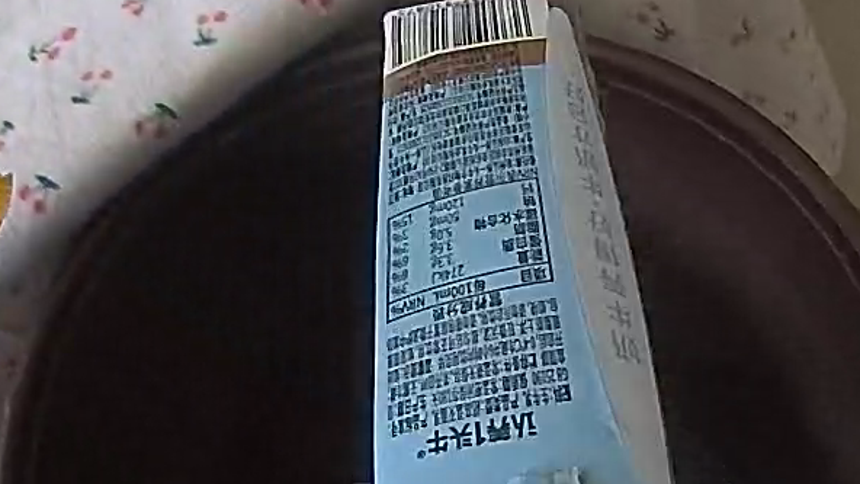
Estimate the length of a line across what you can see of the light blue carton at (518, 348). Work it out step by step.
Actual size ≈ 3.7 cm
Endpoints: (377, 355), (648, 342)
Size in pixels = √((648 - 377)² + (355 - 342)²) = 271 px
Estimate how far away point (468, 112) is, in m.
0.15
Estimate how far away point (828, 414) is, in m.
0.23
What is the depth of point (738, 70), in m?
0.36
